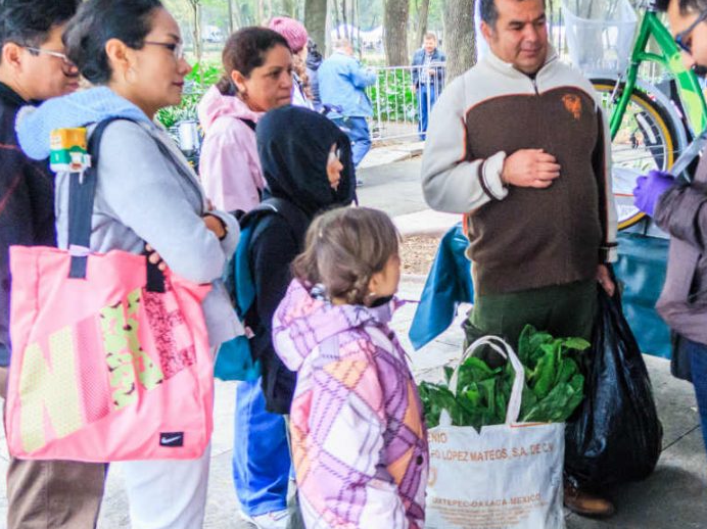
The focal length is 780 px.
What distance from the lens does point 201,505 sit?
1.81 meters

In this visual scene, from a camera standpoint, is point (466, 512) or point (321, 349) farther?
point (466, 512)

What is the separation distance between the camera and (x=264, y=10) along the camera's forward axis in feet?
123

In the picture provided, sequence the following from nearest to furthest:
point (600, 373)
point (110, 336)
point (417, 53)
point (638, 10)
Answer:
1. point (110, 336)
2. point (600, 373)
3. point (638, 10)
4. point (417, 53)

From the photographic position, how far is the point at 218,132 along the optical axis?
256 cm

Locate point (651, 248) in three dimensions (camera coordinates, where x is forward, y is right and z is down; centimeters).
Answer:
(306, 120, -6)

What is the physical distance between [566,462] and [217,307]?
141cm

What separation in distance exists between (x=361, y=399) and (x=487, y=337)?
648 mm

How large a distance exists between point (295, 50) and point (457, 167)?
1898 millimetres

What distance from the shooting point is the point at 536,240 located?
7.80 feet

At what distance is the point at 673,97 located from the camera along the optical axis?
11.3ft

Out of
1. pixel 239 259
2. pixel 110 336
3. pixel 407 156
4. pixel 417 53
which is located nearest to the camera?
pixel 110 336

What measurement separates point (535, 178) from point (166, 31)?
114 centimetres

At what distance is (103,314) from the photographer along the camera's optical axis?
160 cm

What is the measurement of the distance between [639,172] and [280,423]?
2.09 meters

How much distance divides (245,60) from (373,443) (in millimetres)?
1437

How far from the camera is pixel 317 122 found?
1983 mm

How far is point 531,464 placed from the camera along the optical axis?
7.07 ft

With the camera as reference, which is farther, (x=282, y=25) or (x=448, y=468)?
(x=282, y=25)

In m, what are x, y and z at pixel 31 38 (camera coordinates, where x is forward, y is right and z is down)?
(1.88, -0.74, -0.53)

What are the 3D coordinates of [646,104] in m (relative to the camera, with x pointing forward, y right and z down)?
(3.46, 1.34, -0.73)

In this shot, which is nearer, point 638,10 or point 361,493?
point 361,493

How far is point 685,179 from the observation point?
182 centimetres
